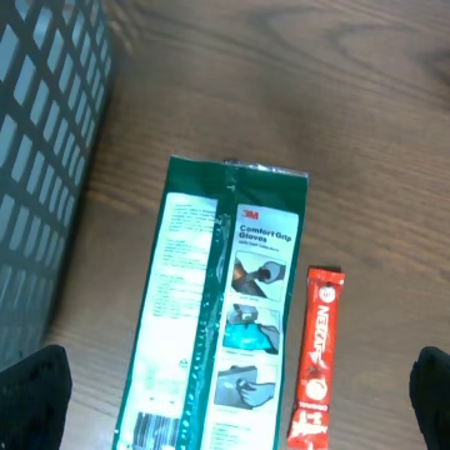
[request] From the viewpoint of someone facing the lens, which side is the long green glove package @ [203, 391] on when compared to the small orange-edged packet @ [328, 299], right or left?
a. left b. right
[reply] b
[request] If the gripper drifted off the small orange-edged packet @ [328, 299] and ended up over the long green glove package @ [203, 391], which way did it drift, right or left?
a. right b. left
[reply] b
